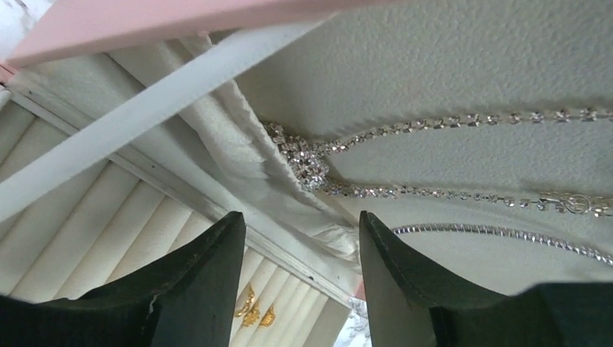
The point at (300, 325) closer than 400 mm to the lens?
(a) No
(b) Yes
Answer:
b
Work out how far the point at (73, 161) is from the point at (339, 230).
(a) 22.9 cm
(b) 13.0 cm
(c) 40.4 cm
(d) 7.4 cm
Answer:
b
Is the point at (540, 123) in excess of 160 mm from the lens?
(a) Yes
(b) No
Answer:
b
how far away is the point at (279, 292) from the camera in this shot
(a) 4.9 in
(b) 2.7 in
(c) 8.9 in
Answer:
c
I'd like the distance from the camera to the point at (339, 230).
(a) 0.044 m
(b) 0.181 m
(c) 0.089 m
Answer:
b
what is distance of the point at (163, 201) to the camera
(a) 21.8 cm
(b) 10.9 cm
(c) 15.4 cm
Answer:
c
